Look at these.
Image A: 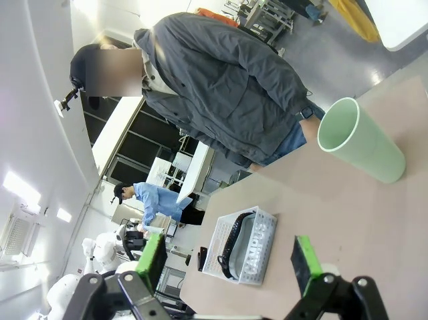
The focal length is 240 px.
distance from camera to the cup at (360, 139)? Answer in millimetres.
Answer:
Estimated at 288 millimetres.
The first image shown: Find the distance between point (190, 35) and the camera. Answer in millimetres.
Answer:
That's 637 millimetres.
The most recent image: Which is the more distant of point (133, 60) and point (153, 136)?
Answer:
Looks like point (153, 136).
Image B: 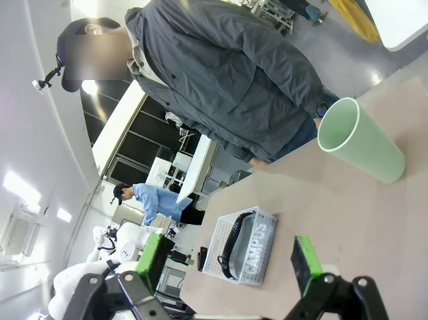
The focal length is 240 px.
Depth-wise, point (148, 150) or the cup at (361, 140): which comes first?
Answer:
That would be the cup at (361, 140).
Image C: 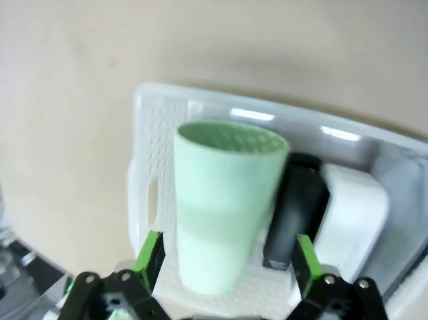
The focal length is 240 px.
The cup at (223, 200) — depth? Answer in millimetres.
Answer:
148 millimetres or so.
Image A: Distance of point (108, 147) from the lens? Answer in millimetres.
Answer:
Looks like 5204 millimetres.
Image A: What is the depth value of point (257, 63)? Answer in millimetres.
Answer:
It's about 620 millimetres away.
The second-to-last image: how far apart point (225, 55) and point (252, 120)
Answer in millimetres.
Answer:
Roughly 217 millimetres in a straight line.
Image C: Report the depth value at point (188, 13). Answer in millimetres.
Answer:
Maybe 199 millimetres.
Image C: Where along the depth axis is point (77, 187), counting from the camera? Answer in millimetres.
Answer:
Around 336 millimetres.
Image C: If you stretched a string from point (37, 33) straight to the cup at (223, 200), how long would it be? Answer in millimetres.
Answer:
My estimate is 386 millimetres.
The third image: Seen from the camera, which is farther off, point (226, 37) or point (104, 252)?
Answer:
Point (104, 252) is the farther one.
